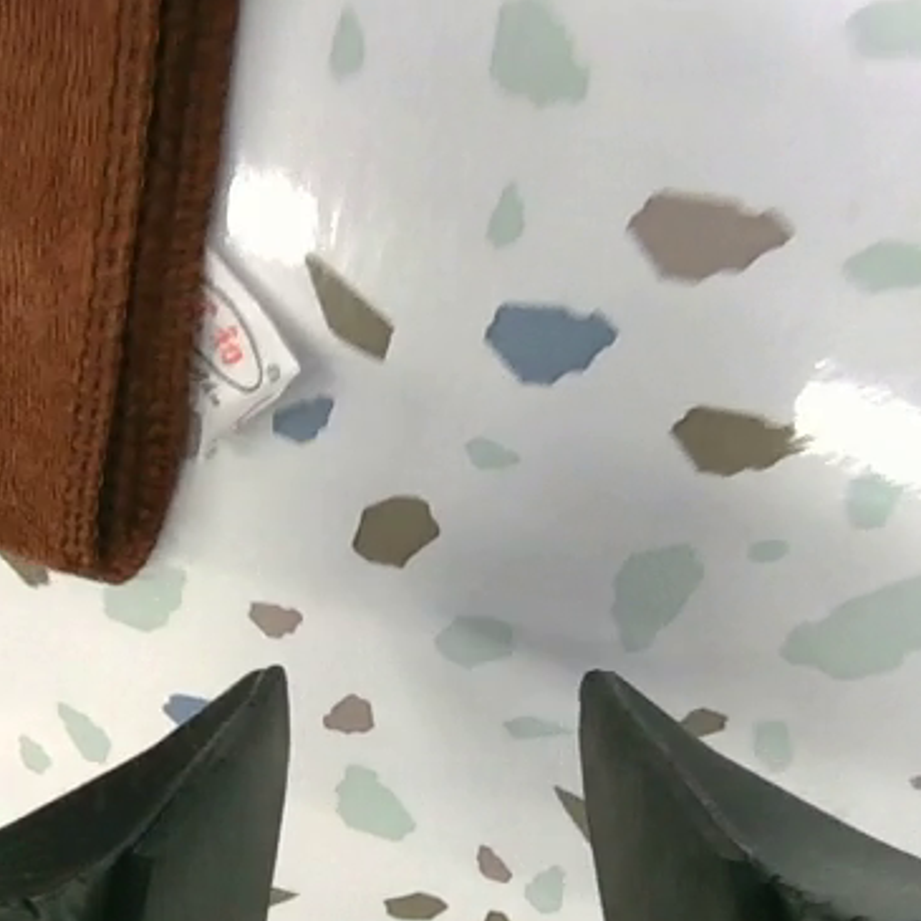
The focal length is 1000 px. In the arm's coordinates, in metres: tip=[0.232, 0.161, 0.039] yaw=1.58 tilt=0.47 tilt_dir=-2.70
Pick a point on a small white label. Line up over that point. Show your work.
Small white label: at (238, 339)
Going straight down, the gripper lands at: (467, 607)
Error right in the picture ≈ -0.037 m
Error up in the picture ≈ 0.046 m
Picture right, in the arm's axes = (cos(yaw), sin(yaw)) = (cos(1.58), sin(1.58)) = (-0.009, 1.000)
Picture up, in the arm's axes = (-sin(yaw), cos(yaw)) = (-1.000, -0.009)
Move = error right * picture right + error up * picture up = -0.037 * (-0.009, 1.000) + 0.046 * (-1.000, -0.009) = (-0.046, -0.037) m
Goal = tip + move = (0.232, 0.161) + (-0.046, -0.037) = (0.186, 0.124) m
Length of the move = sqrt((-0.046)^2 + (-0.037)^2) = 0.059 m
Lined up already (within 0.02 m)? 0.059 >= 0.02, so no
